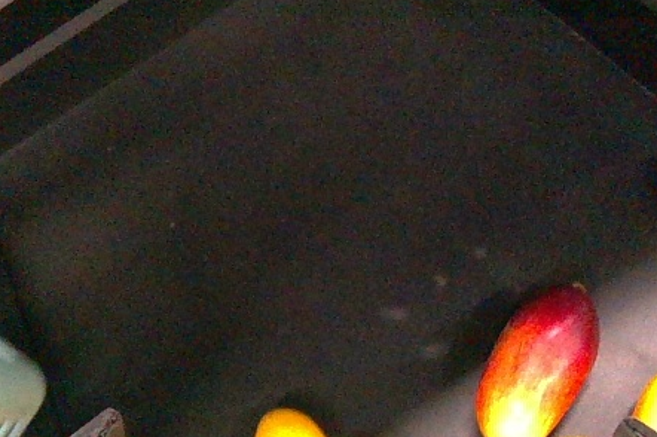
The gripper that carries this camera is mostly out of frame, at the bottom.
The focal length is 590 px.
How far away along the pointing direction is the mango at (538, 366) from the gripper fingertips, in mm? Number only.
221

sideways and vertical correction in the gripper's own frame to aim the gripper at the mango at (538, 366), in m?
0.127 right, then 0.147 down

